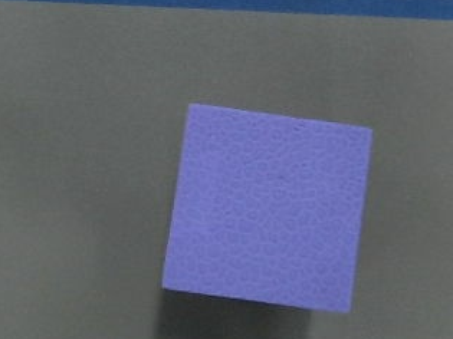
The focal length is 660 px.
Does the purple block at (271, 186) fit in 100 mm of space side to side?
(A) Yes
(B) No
A

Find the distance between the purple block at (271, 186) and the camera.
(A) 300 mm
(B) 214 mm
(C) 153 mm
B

